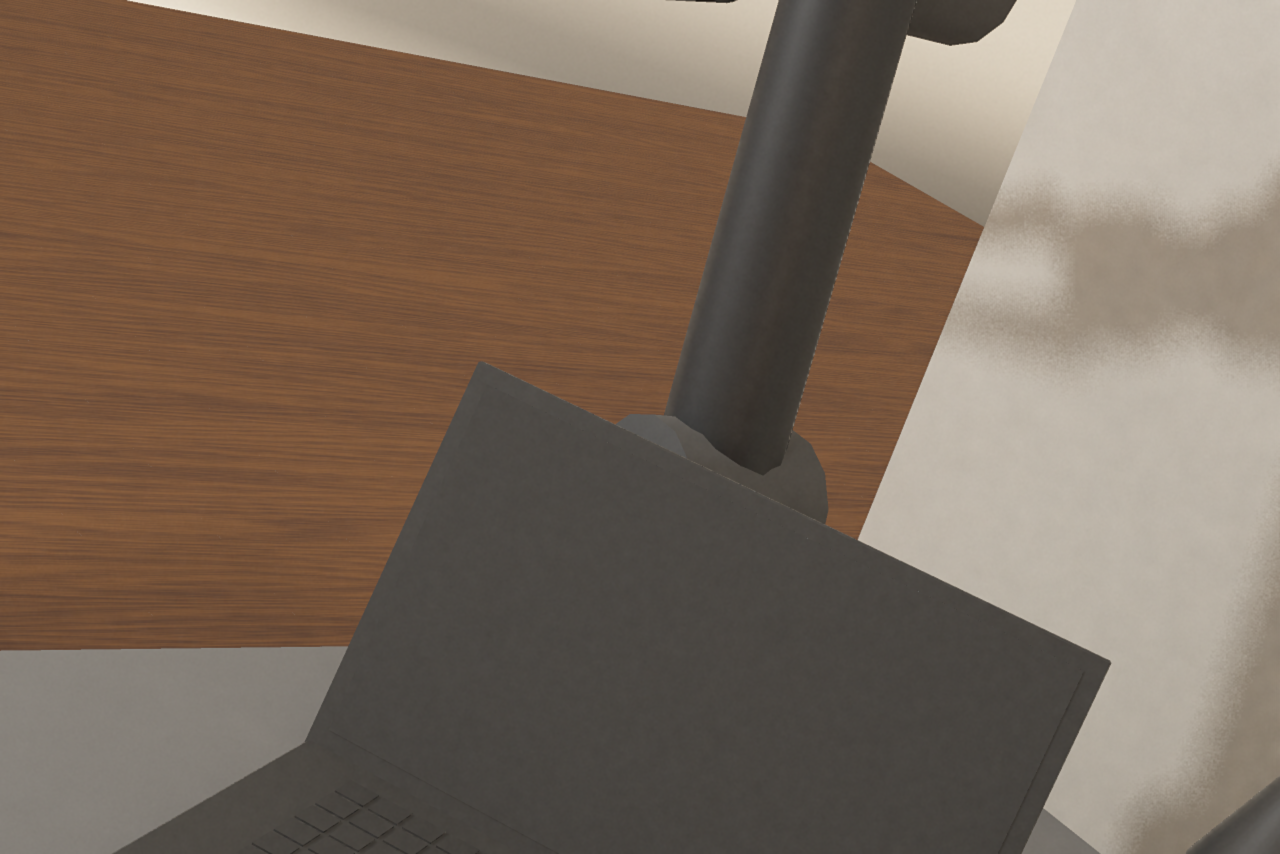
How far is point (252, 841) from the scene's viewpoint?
1084 mm

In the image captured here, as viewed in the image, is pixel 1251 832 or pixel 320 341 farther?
pixel 320 341

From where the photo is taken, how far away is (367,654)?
1.19 metres

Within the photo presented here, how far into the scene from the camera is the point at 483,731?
1.17 metres

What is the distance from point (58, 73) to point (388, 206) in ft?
2.38

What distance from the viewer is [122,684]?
3.948 feet

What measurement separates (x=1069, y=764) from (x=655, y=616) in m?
0.40

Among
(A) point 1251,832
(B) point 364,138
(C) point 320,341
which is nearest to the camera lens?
(A) point 1251,832

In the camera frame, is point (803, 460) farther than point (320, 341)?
No

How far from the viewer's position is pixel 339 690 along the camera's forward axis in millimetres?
1188

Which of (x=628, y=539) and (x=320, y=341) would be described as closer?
(x=628, y=539)

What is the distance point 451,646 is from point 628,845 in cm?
12.9

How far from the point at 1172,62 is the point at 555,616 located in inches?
20.65

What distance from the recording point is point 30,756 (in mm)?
1110

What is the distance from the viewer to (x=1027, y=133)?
148.6 cm

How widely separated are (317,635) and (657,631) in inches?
69.22

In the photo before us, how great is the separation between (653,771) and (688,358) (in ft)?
0.67

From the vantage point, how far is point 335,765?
1.18m

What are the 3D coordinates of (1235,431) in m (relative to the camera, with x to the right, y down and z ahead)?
(0.335, 0.003, 1.363)

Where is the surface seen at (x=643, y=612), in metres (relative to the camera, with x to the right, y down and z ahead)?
(0.002, 0.088, 1.150)

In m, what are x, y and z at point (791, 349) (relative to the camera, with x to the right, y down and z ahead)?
(0.074, -0.038, 1.183)

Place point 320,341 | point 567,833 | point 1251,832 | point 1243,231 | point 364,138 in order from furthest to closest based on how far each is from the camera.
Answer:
point 364,138
point 320,341
point 1243,231
point 567,833
point 1251,832

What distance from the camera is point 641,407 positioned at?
161.43 inches
